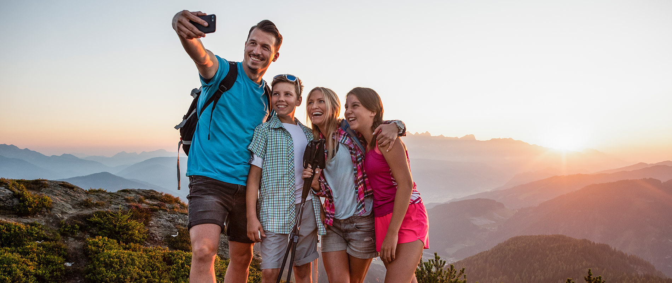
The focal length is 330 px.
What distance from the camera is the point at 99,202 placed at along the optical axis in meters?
9.73

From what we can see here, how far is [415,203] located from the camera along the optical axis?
357 centimetres

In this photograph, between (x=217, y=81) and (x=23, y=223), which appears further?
(x=23, y=223)

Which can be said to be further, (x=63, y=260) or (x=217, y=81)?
(x=63, y=260)

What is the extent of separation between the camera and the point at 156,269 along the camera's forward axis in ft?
23.1

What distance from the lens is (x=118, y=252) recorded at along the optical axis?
22.4ft

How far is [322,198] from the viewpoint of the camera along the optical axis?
400 centimetres

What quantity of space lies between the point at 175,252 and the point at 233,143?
593cm

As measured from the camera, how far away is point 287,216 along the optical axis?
11.0ft

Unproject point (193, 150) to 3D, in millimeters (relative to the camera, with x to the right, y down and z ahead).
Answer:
(-1402, 89, 3291)

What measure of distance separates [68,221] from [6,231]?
117cm

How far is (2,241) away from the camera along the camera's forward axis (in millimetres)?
6457

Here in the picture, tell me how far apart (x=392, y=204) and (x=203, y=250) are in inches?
72.9

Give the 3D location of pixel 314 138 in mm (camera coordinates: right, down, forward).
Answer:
(-243, -30, 3797)

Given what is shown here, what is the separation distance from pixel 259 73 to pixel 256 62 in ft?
0.46

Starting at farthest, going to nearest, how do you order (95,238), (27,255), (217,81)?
(95,238) → (27,255) → (217,81)

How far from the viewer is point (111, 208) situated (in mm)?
9500

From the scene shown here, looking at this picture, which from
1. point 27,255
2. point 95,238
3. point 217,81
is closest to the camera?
point 217,81

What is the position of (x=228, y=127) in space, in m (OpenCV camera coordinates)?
(-1.06, -0.14, 3.29)

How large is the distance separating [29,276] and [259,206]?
510cm

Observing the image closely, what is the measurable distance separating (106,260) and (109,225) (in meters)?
1.90

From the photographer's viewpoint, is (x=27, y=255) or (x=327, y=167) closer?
(x=327, y=167)

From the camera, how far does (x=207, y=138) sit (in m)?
3.24
